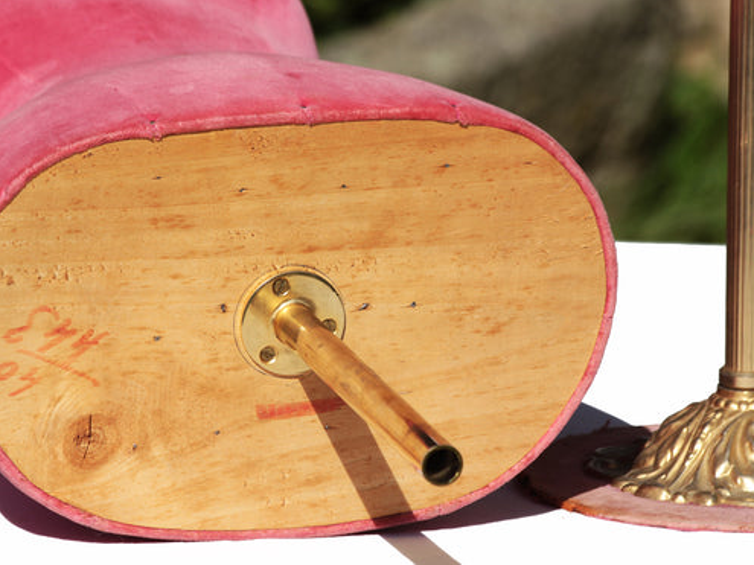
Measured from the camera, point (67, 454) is 960 mm away.
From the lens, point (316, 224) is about 974 mm away.
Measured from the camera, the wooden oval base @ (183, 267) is 962 mm away.
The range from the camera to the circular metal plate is 975 mm.
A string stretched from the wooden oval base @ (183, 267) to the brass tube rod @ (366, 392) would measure 108 mm.
